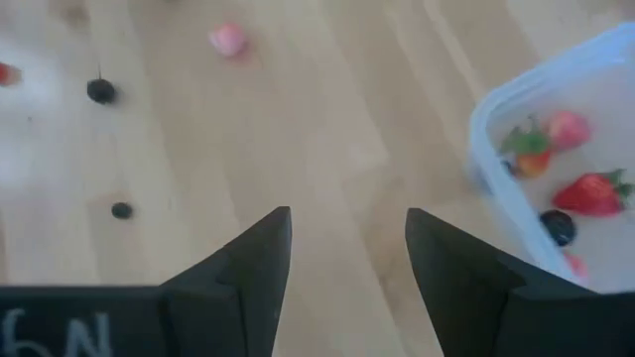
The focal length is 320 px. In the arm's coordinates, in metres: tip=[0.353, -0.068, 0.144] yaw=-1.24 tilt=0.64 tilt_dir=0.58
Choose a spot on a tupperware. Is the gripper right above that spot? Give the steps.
Tupperware: pixel (561, 169)
Where the gripper would land: (365, 251)
Offset right in the picture ≈ 0.149 m
Offset up in the picture ≈ 0.060 m
Picture right, in the arm's axes = (cos(yaw), sin(yaw)) = (cos(-1.24), sin(-1.24)) = (0.325, -0.946)
Picture up, in the arm's axes = (-sin(yaw), cos(yaw)) = (0.946, 0.325)
Move = offset right × picture right + offset up × picture up = 0.149 × (0.325, -0.946) + 0.060 × (0.946, 0.325) = (0.105, -0.121) m
Goal = tip + move = (0.353, -0.068) + (0.105, -0.121) = (0.458, -0.189) m
Distance to move = √(0.105² + (-0.121)²) = 0.160 m
Lined up (within 0.02 m)? 0.160 ≥ 0.02, so no
